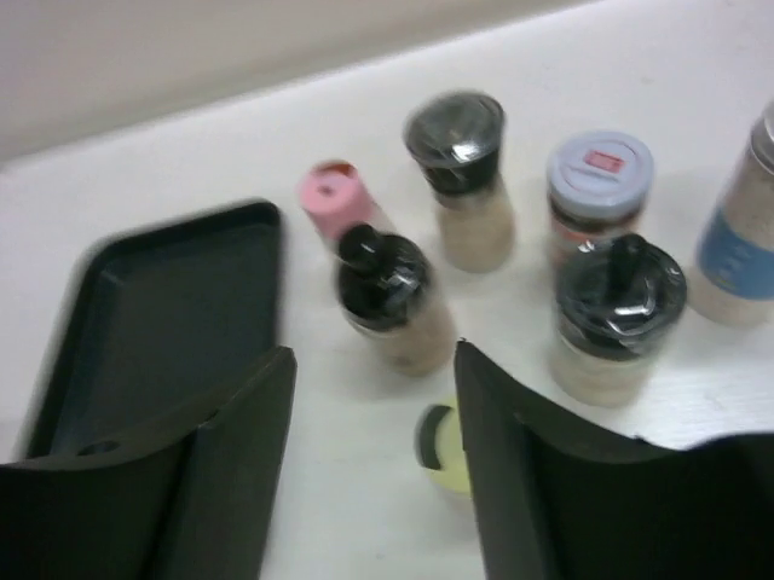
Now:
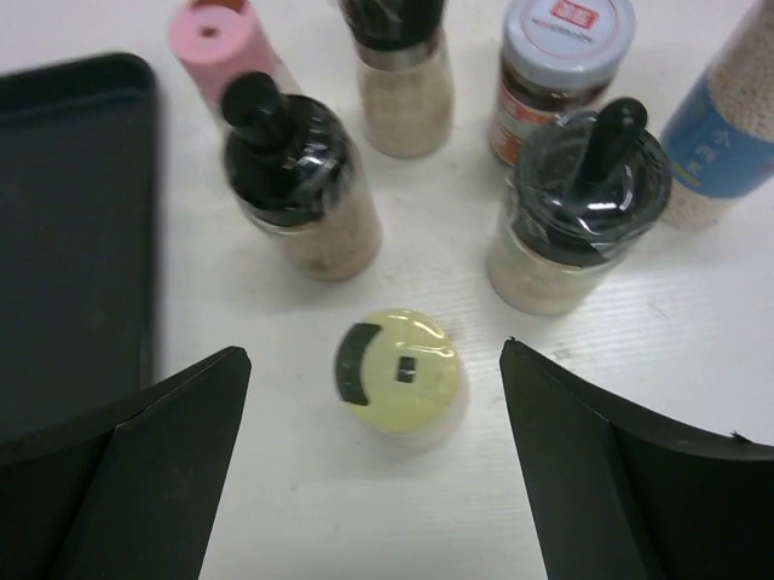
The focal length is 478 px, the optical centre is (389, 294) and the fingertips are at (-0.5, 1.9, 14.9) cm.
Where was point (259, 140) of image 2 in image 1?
[361, 267]
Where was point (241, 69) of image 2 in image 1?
[350, 220]
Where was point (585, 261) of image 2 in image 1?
[621, 356]
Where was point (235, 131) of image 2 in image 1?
[346, 263]
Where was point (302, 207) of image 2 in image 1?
[392, 315]
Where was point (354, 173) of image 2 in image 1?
[432, 288]
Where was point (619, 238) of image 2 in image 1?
[642, 337]
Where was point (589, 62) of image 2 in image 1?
[618, 197]
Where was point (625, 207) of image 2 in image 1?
[649, 311]
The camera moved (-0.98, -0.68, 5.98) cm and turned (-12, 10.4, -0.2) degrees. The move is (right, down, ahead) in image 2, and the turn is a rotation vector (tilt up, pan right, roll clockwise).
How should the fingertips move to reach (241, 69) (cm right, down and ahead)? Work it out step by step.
Same point in image 1: (350, 220)
Lens distortion: small, but the point shifts too little to triangulate reliably
Depth by eye ≈ 24.0 cm
Right of the camera = (x - centre x) × depth / focal length = (241 - 389) × 24.0 / 478 = -7.4 cm
Down from the camera = (y - centre y) × depth / focal length = (69 - 294) × 24.0 / 478 = -11.3 cm
From the fingertips = (right, down, depth) - fingertips = (-7.4, -11.3, 24.0) - (-0.5, 1.9, 14.9) = (-6.9, -13.2, 9.1) cm
Is that point where the fingertips would close? no
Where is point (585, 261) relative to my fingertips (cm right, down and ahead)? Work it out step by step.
Same point in image 1: (621, 356)
Lens distortion: small
With the camera's turn undone = (621, 356) rotated by (12, -10.4, 0.2) degrees = (520, 255)
Shift in x = 520 - 585 = -65 px
Pixels from centre = 520 - 389 = 131 px
Depth = (focal length × move right - pixels from centre × move ahead) / shift = (478 × (-0.98) - 131 × 5.98) / (-65) = (-468.44 - 783.38) / (-65) = -1251.82 / (-65) = 19.3 cm
Right of the camera = (x - centre x) × depth / focal length = (585 - 389) × 19.3 / 478 = 7.9 cm
Down from the camera = (y - centre y) × depth / focal length = (261 - 294) × 19.3 / 478 = -1.3 cm
From the fingertips = (right, down, depth) - fingertips = (7.9, -1.3, 19.3) - (-0.5, 1.9, 14.9) = (8.4, -3.2, 4.4) cm
Is that point where the fingertips would close? no
